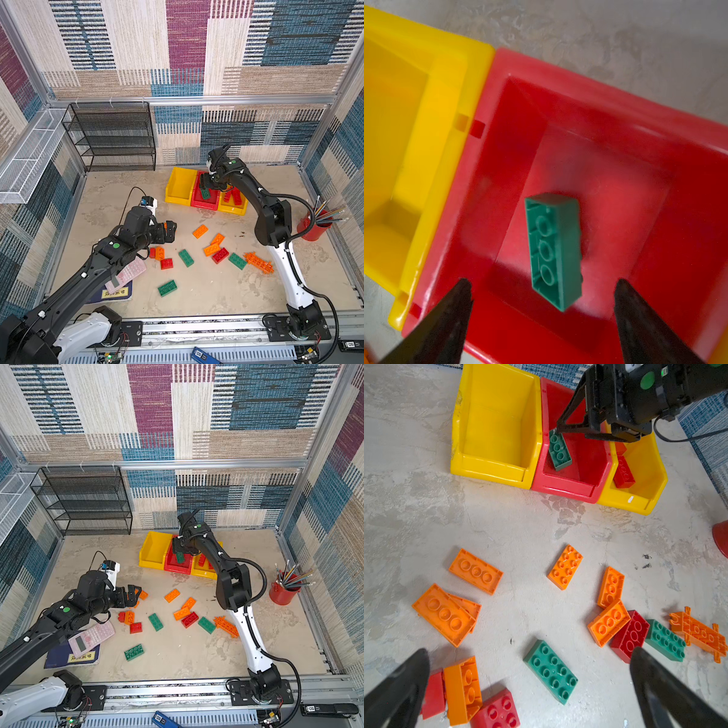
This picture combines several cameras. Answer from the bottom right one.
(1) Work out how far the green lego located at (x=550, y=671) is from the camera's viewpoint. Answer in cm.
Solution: 24.7 centimeters.
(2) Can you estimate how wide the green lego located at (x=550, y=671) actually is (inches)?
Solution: Roughly 1.3 inches.
